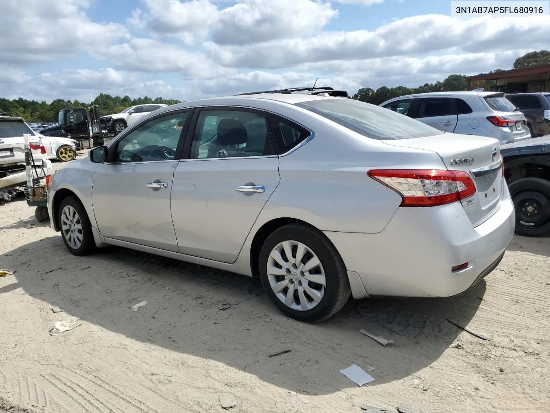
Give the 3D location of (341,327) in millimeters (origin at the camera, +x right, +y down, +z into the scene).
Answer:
(504, 924, 3477)

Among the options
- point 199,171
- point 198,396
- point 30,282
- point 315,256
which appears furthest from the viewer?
point 30,282

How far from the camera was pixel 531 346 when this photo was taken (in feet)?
10.3

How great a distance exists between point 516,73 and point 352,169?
3035 centimetres

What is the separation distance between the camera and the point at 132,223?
4.58 metres

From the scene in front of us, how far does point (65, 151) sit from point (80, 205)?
12931 mm

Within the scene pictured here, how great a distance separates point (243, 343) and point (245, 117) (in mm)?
1809

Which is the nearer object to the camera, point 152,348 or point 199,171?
point 152,348

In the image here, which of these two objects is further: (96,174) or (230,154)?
(96,174)

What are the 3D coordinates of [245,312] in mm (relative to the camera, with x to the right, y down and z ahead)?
(-244, 886, 3795)

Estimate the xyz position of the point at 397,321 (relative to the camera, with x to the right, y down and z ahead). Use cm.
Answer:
(95, 89, 354)

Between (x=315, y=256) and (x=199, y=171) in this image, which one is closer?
(x=315, y=256)

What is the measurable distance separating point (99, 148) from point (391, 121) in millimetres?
3043

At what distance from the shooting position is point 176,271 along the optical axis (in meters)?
4.82

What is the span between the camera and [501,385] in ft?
8.97

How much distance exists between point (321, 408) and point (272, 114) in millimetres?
2170

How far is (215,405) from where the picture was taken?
2675 millimetres

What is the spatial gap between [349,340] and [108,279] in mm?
2668

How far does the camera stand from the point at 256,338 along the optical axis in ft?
11.1

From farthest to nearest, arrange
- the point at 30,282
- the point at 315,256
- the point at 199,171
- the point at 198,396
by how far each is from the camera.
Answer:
the point at 30,282 > the point at 199,171 > the point at 315,256 > the point at 198,396

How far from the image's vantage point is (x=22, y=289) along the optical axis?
4617 mm

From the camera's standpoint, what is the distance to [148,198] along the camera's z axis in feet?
14.2

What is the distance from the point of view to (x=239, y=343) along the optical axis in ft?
10.9
